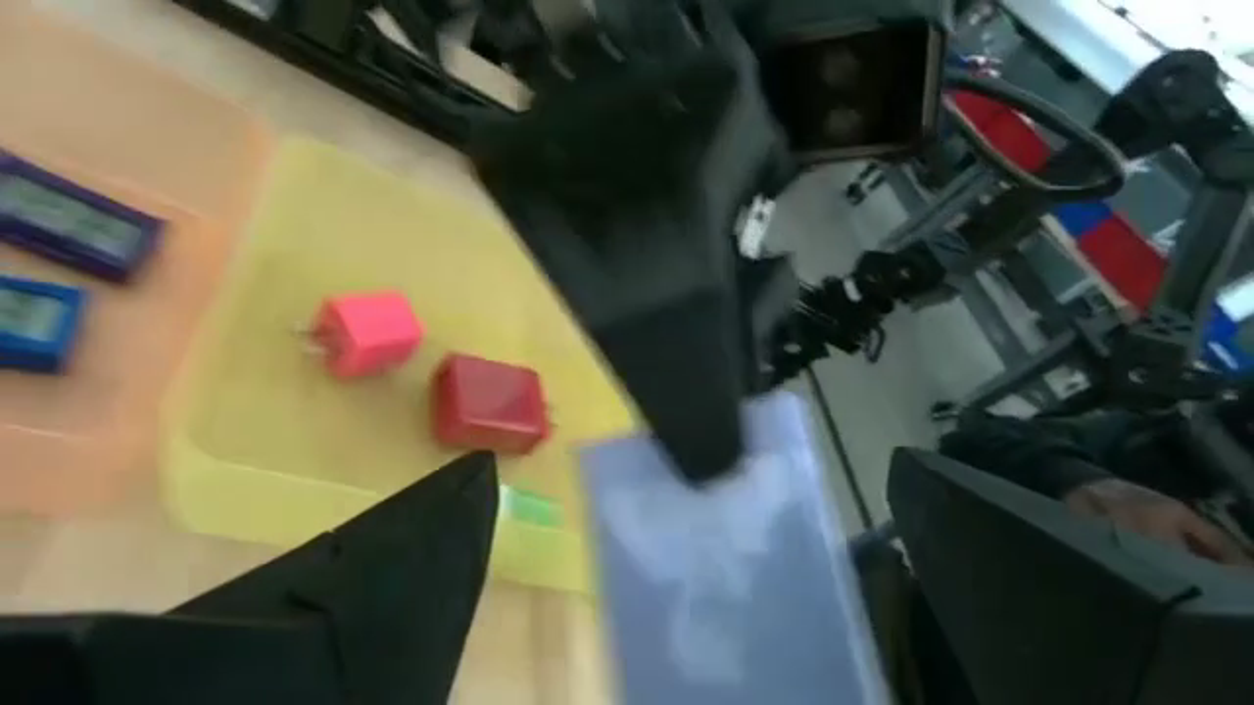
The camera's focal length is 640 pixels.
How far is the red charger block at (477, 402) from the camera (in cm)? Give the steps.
Physical span ≈ 5.9 cm
Opposite edges: (434, 397), (545, 412)
Span in the image = √((545 - 434)² + (412 - 397)²) = 112 px
Depth = focal length · physical span / span in the image = 640 · 5.9 / 112 = 33.7 cm
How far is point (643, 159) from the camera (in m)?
0.123
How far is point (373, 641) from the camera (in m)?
0.067
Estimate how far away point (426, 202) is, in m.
0.339
